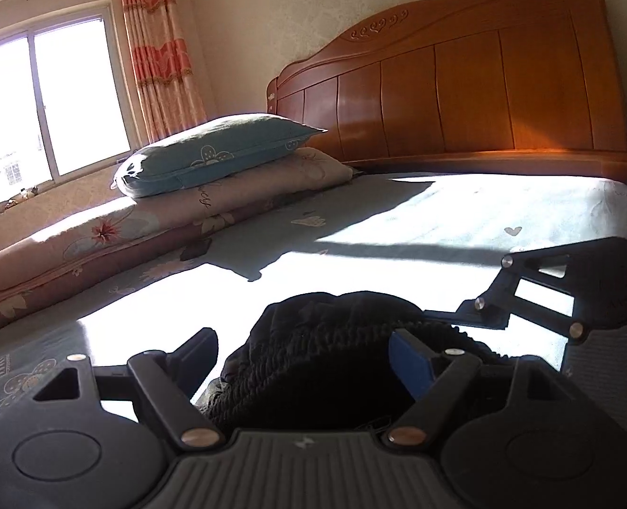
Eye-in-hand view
Question: Measure the straight-line distance from the wooden headboard located at x=450, y=89 to the bed located at x=402, y=225.
A. 611mm B. 1018mm C. 367mm D. 220mm
Answer: A

Question: If you stretched a string from the blue pillow located at x=213, y=155 straight to pixel x=174, y=246, how long would it be?
A. 305mm B. 210mm C. 145mm
Answer: A

Question: How far back from the lens is the blue pillow located at x=213, y=155?
A. 1031mm B. 2000mm
Answer: A

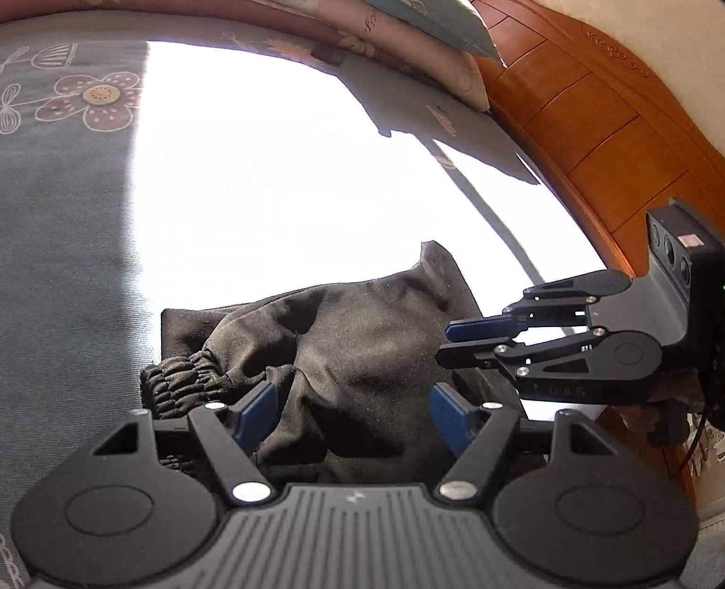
Question: Measure the straight-line distance from pixel x=363, y=195 to the floral bedsheet located at x=52, y=270.
A. 330mm B. 103mm C. 224mm D. 152mm
Answer: A

Question: If you stretched a string from pixel x=240, y=140 straight to the wooden headboard located at x=594, y=119, how long would it be?
A. 820mm B. 1188mm C. 391mm D. 566mm
Answer: B

Question: How far back from the lens is the floral bedsheet located at x=52, y=270?
A. 177mm B. 322mm C. 588mm
Answer: A

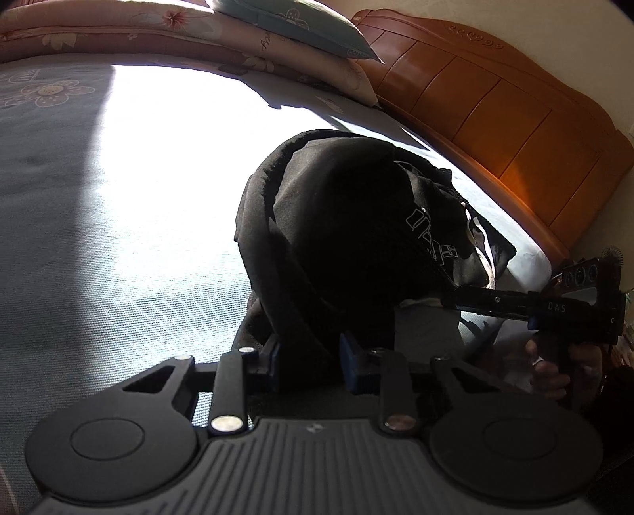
Question: Measure the straight-line distance from pixel x=402, y=83 to the bed located at x=118, y=238.
A. 1407mm B. 410mm C. 759mm D. 221mm
Answer: A

Question: If you stretched a string from pixel x=250, y=58 straight to pixel x=426, y=266, how long would it be?
A. 247mm B. 487mm C. 126mm D. 959mm
Answer: D

Question: How far back from the lens is the bed located at x=118, y=238?
A. 172mm B. 269mm
Answer: A

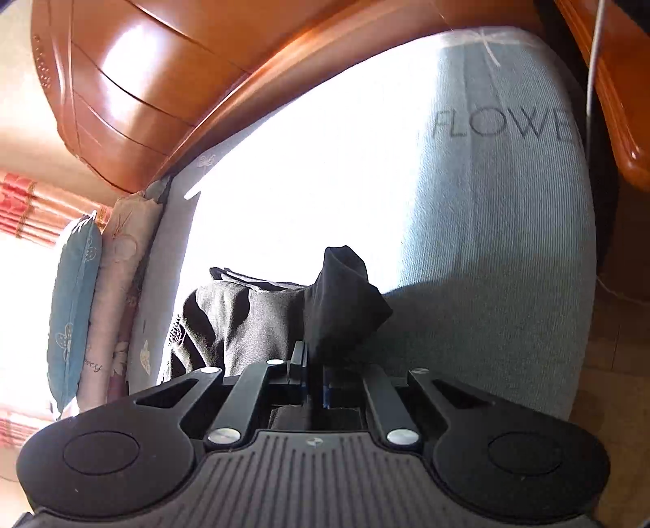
Question: Measure the straight-line distance from pixel x=264, y=188 to pixel x=465, y=227.
A. 463mm B. 62mm C. 121mm D. 237mm
Answer: D

Question: If you stretched a string from pixel x=433, y=198 straight to pixel x=477, y=229, how long would it be?
A. 36mm B. 17mm C. 4mm D. 8mm
Answer: A

Question: How far back from the lens is pixel x=465, y=227?
A. 144mm B. 68mm
Answer: A

